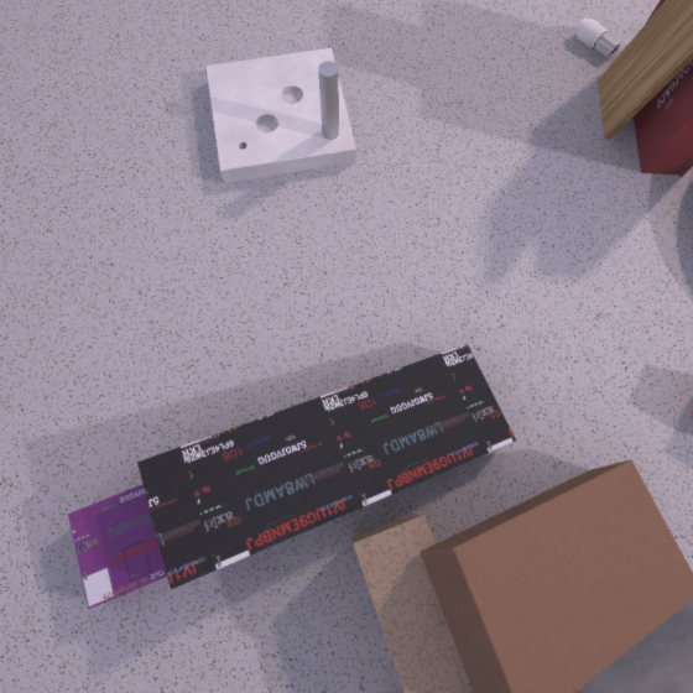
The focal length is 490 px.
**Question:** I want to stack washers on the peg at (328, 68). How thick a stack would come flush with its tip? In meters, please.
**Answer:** 0.056

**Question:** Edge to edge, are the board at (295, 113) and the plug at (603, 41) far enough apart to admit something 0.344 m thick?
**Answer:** No

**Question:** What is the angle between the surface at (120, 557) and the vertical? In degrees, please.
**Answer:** 90

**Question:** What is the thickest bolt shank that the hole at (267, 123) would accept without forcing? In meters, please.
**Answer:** 0.018

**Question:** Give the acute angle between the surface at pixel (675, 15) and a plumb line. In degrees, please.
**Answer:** 12

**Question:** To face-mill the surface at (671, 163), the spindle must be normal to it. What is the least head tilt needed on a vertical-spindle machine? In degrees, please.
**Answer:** 90

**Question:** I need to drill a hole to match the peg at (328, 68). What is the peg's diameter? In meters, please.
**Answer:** 0.013

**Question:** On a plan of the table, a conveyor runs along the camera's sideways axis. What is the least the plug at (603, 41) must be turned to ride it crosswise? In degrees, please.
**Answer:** 42

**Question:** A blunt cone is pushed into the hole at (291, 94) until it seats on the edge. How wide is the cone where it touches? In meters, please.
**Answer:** 0.018

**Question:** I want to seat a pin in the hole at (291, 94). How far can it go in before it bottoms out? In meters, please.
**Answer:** 0.005

